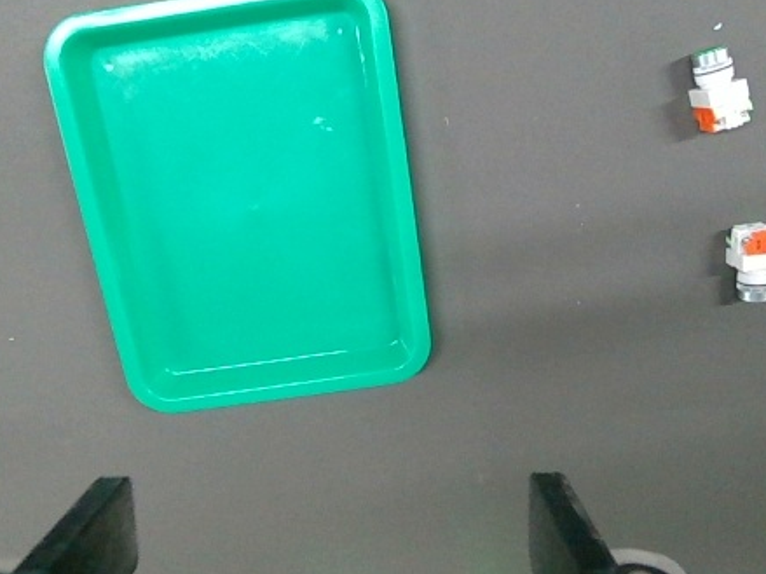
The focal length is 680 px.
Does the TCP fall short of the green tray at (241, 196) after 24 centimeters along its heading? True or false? True
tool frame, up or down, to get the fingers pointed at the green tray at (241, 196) Up
